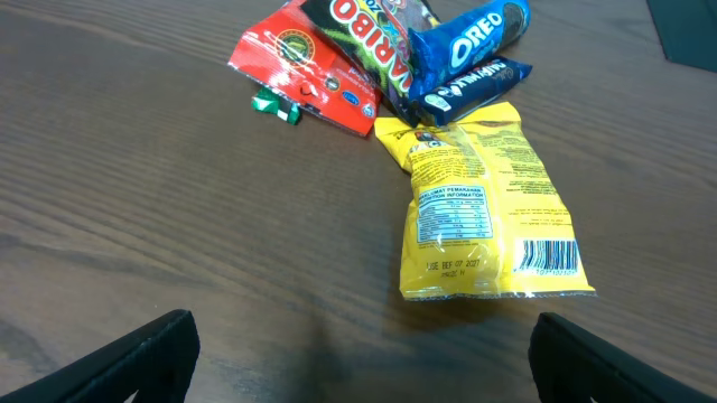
<question>how to center the jaws on the dark blue packet at pixel (478, 87)? left or right, up or down, how much</question>
<answer>right 0.094 m, up 0.026 m</answer>
<question>Which direction along the image's vertical axis must the gripper shift to point at the red snack packet at pixel (282, 55)?</question>
<answer>up</answer>
<question>Relative to the hand, does the red snack packet at pixel (282, 55) fall on the left or right?</question>
<answer>left</answer>
<question>If the hand keeps moving straight where it points, how far until the fingertips are level with the red snack packet at pixel (282, 55)?</question>
<answer>about 0.212 m</answer>
<question>Is the target, the yellow packet at pixel (491, 245), left or right of where the fingers are?</question>
<answer>right</answer>
